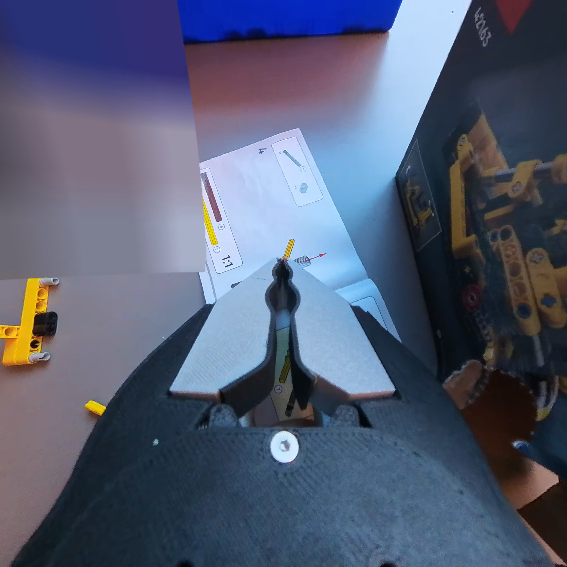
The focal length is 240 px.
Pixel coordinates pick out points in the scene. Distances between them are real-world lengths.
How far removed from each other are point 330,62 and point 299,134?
69 millimetres

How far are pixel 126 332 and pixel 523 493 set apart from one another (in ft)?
0.78

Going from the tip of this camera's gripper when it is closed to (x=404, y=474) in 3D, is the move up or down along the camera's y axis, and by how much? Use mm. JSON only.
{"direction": "down", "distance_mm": 51}

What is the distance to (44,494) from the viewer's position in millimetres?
136

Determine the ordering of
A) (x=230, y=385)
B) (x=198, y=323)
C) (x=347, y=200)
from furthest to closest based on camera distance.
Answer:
(x=347, y=200) > (x=198, y=323) > (x=230, y=385)

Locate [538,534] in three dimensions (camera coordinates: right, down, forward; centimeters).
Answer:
(10.6, 10.4, 9.8)

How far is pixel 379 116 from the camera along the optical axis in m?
0.17

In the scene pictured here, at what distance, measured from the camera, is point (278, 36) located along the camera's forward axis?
0.19 metres

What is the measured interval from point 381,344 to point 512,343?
43 mm

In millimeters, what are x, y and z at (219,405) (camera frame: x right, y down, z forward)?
(-17, 32, 62)

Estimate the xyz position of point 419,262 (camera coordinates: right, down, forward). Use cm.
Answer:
(8.2, -1.3, 14.4)

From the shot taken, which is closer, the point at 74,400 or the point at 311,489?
the point at 311,489

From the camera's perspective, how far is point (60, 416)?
14.4 cm

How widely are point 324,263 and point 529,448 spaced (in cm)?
11.3

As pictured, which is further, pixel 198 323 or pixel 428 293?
pixel 428 293

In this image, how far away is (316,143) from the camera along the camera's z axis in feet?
0.56

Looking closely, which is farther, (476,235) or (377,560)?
(476,235)

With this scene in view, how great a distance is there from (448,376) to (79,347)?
21.8 centimetres

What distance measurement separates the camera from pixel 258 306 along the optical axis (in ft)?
0.31

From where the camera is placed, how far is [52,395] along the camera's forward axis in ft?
0.48

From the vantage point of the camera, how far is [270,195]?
6.53 inches

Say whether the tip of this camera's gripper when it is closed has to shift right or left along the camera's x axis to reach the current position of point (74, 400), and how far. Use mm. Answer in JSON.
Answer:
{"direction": "left", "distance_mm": 127}

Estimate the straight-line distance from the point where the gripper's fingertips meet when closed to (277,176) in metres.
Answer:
0.06

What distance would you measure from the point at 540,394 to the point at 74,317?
0.23 m

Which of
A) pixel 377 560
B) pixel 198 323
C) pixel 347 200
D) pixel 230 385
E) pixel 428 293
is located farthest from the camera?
pixel 347 200

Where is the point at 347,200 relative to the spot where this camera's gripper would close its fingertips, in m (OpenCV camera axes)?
(0.044, -0.042, 0.009)

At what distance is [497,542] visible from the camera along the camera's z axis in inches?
1.52
